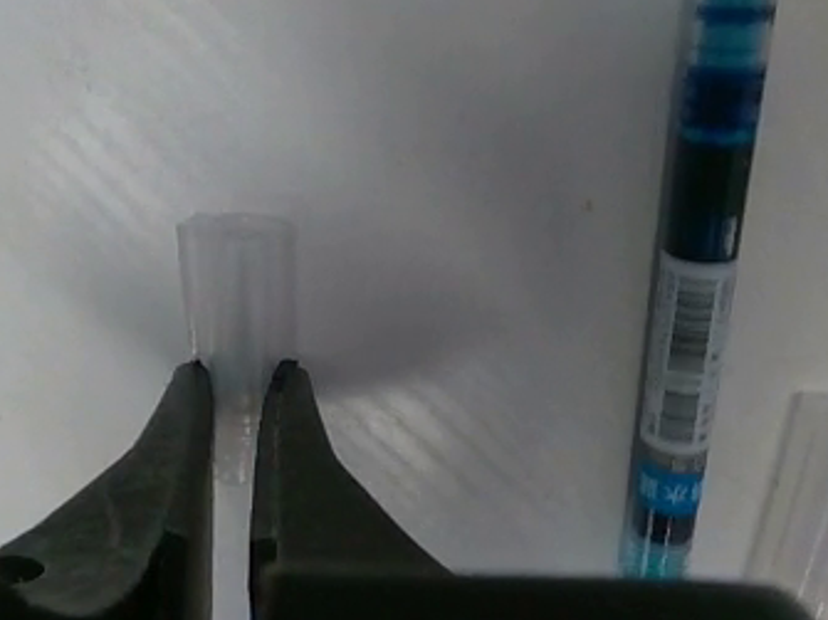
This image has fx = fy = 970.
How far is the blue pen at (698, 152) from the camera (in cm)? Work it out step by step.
True size ≈ 1.0 cm
Edges: (668, 148), (751, 159)
Size in the image = √((751 − 668)² + (159 − 148)²) = 84 px
Distance = focal length × true size ÷ size in the image = 970 × 1.0 ÷ 84 = 11.5 cm
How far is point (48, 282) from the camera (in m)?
0.148
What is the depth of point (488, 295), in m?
0.141
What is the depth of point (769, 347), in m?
0.140
